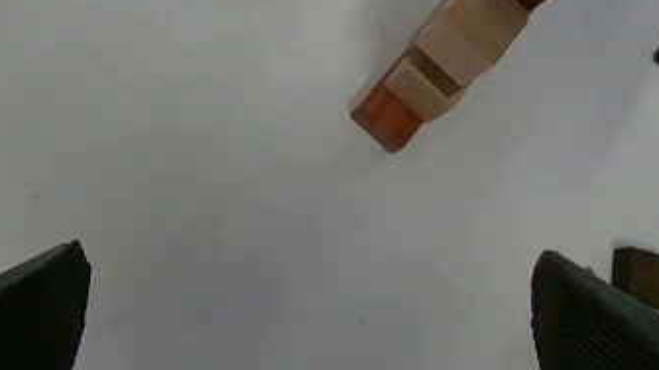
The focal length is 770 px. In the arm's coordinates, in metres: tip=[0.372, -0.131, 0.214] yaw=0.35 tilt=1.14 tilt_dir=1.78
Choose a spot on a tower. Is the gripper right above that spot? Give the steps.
Tower: pixel (467, 32)
Going straight down, the gripper lands at: (183, 316)
Offset right in the picture ≈ 0.097 m
Offset up in the picture ≈ 0.112 m
Picture right, in the arm's axes = (cos(yaw), sin(yaw)) = (cos(0.35), sin(0.35)) = (0.939, 0.343)
Picture up, in the arm's axes = (-sin(yaw), cos(yaw)) = (-0.343, 0.939)
Move = offset right × picture right + offset up × picture up = 0.097 × (0.939, 0.343) + 0.112 × (-0.343, 0.939) = (0.053, 0.138) m
Goal = tip + move = (0.372, -0.131) + (0.053, 0.138) = (0.425, 0.007) m
Distance to move = √(0.053² + 0.138²) = 0.148 m
Lined up (within 0.02 m)? 0.148 ≥ 0.02, so no
